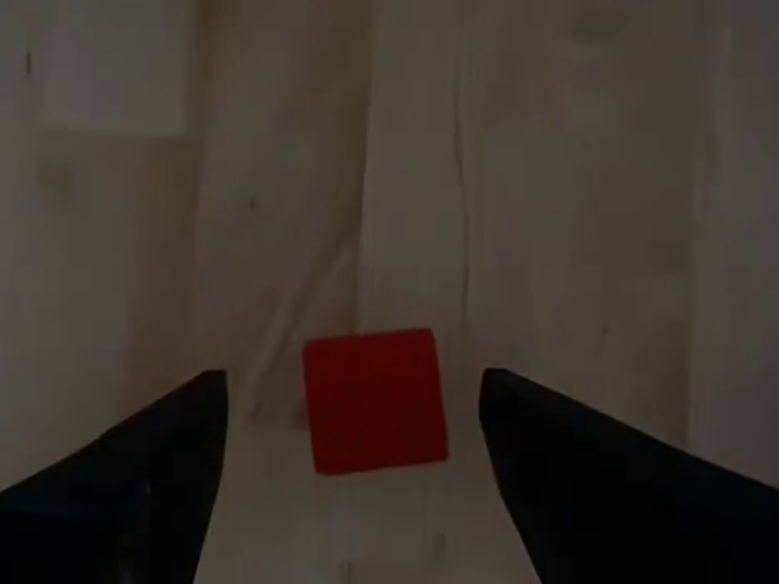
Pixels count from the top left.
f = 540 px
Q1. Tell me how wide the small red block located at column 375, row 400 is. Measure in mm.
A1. It's about 28 mm across.

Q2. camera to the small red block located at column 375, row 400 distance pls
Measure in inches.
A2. Somewhere near 4.5 in.

